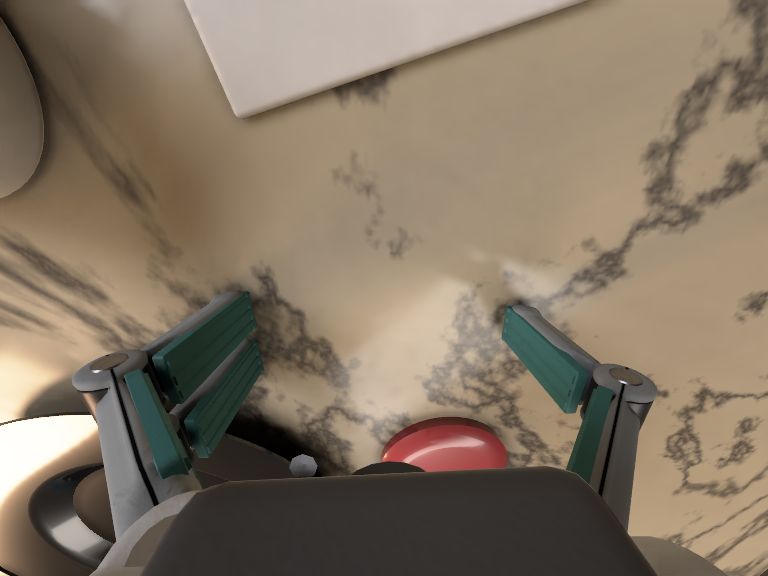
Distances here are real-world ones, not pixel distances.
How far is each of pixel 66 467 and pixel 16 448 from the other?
0.076 feet

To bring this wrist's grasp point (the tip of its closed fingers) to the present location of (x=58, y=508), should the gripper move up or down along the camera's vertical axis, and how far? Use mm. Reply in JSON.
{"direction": "down", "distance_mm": 121}

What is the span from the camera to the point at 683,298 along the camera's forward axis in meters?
0.131

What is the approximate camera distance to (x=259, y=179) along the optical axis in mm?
101

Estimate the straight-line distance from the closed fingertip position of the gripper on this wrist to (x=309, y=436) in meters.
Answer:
0.090

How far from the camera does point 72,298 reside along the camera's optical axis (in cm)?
11.9

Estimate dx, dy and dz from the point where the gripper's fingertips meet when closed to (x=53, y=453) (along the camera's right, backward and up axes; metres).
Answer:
(-0.168, -0.008, -0.066)

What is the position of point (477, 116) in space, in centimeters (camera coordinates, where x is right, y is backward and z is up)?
(3.3, -9.5, 6.0)

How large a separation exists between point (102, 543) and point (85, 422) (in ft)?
0.494

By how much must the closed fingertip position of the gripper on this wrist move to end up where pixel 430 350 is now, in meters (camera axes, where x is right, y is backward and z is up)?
(0.026, -0.008, -0.013)

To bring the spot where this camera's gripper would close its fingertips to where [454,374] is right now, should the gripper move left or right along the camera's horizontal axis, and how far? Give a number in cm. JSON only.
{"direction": "right", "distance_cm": 4.0}

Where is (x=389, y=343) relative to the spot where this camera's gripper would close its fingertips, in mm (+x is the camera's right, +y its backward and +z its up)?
(4, -5, -9)

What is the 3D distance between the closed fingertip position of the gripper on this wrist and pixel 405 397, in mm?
50

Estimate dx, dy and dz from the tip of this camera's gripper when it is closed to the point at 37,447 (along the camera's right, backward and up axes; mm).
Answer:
(-173, -5, -61)

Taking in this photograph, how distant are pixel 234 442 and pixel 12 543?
18.7cm

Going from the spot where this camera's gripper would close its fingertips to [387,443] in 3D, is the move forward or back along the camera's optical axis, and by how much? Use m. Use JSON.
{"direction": "forward", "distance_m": 0.037}

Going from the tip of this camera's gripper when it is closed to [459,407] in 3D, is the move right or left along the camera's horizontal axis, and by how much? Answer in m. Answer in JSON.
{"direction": "right", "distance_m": 0.046}

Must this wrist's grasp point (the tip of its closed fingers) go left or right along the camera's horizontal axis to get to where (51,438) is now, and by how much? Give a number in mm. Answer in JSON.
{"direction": "left", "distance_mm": 162}

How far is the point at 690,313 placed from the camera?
13.5 centimetres

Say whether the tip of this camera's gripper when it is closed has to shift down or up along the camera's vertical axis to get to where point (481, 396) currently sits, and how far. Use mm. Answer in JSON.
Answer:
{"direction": "down", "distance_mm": 43}
